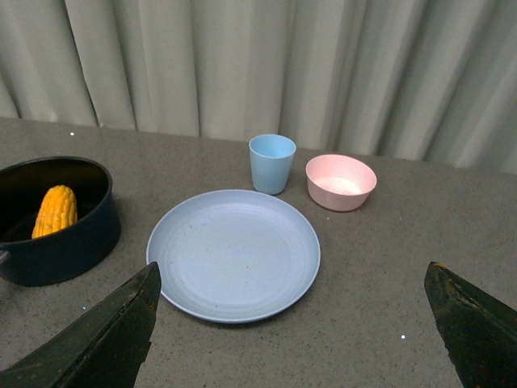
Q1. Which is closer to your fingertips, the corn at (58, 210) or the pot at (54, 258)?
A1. The pot.

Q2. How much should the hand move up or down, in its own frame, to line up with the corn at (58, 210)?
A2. 15.8 cm down.

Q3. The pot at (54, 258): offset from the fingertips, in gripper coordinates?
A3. 24.3 cm left, 17.3 cm down and 20.5 cm forward.

